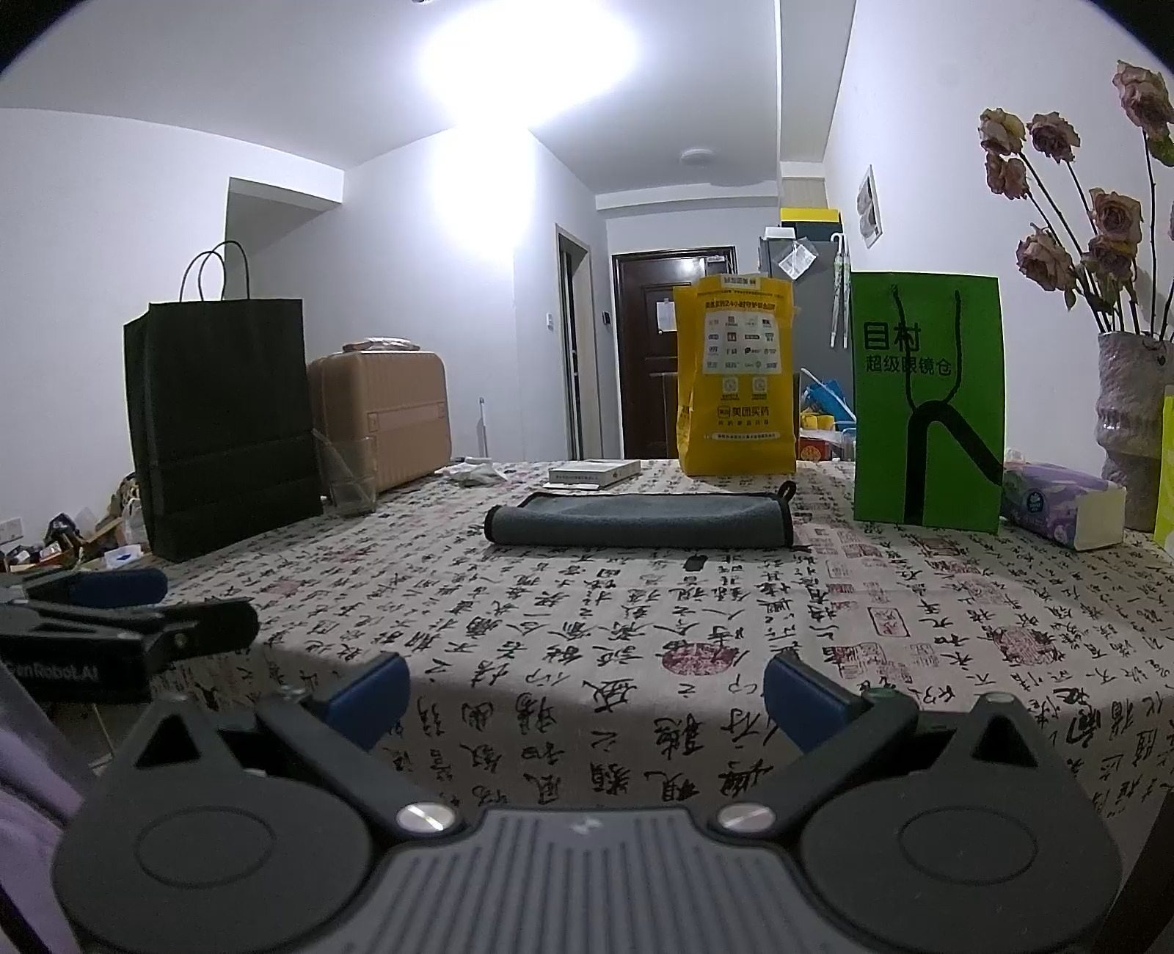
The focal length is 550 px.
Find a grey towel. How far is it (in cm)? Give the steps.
Position in the image: (695, 521)
Edges: (485, 527), (789, 514)
Size in pixels = √((789 − 485)² + (527 − 514)²) = 304 px
Actual size ≈ 28.4 cm
Distance = focal length × actual size ÷ size in pixels = 550 × 28.4 ÷ 304 = 51.4 cm
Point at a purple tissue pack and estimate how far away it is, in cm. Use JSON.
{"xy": [1037, 494], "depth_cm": 42.5}
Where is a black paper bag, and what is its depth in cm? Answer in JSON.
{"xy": [218, 389], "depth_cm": 55.5}
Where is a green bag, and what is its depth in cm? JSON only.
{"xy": [927, 336], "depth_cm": 45.2}
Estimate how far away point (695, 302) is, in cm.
75.9
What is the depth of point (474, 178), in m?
2.840
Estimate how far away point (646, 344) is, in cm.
485.4
